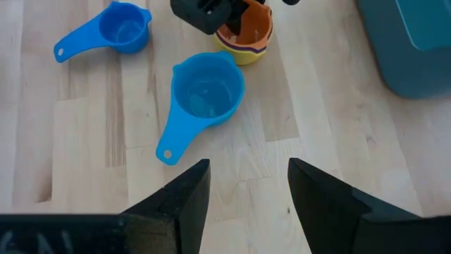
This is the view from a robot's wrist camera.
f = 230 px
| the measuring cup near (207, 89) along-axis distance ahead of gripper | 9 inches |
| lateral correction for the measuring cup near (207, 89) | Left |
